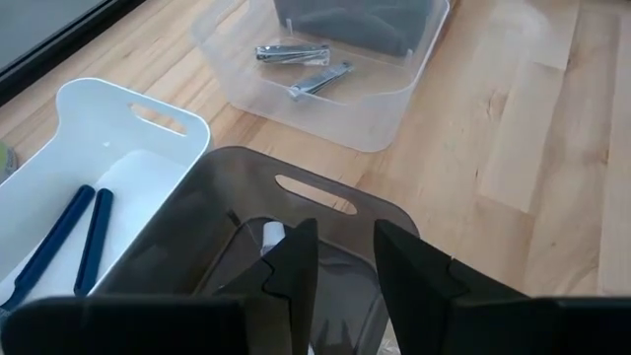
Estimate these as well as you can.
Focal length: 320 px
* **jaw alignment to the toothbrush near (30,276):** left: 22.5 centimeters and down: 9.2 centimeters
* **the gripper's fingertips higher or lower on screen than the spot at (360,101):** lower
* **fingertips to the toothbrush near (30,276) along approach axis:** 9.9 centimeters
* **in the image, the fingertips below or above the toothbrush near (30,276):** above
